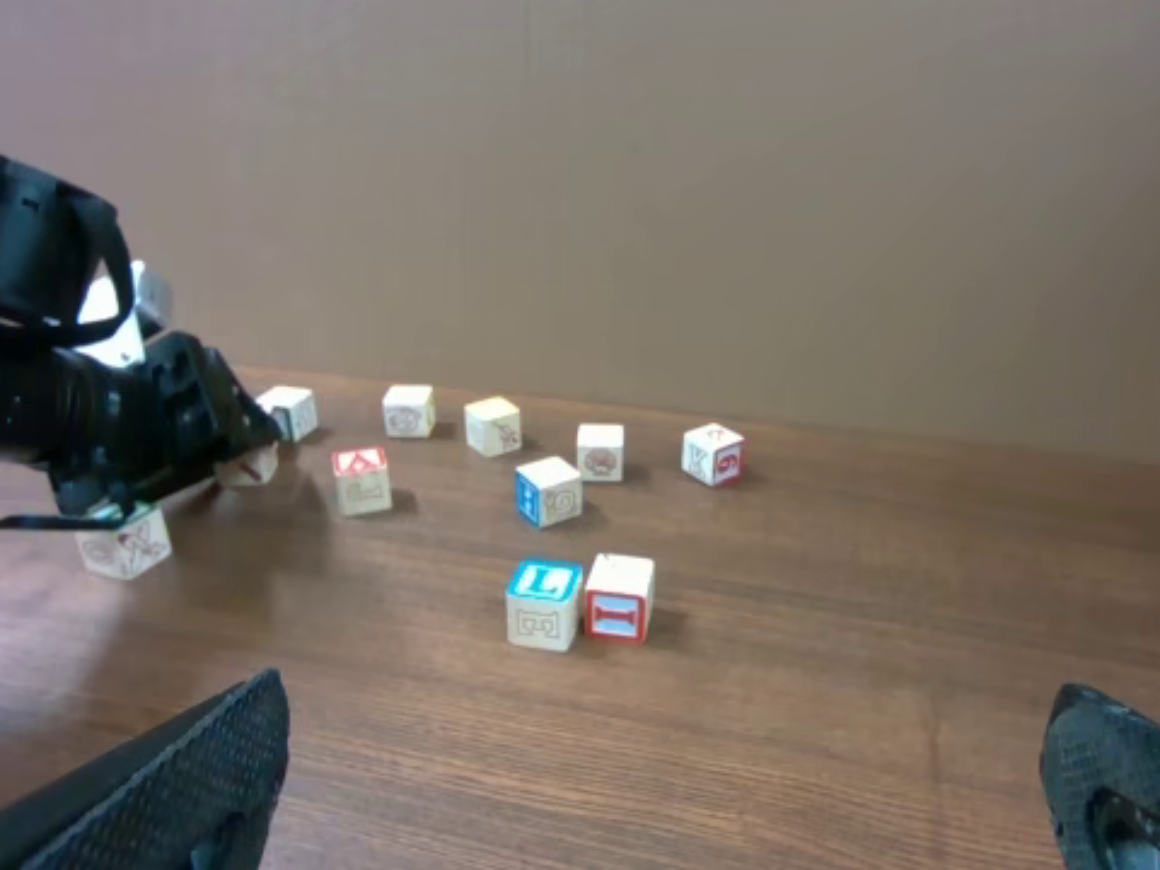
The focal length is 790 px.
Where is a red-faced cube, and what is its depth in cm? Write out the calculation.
Location: (617, 593)
Endpoints: (614, 639), (623, 558)
Size in the image = sqrt((623 - 614)**2 + (639 - 558)**2) = 81 px
Actual size ~ 4.0 cm
Distance = focal length * actual size / size in the image = 790 * 4.0 / 81 = 39.0 cm
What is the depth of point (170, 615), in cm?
38.8
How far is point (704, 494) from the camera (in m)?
0.523
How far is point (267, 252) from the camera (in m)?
0.644
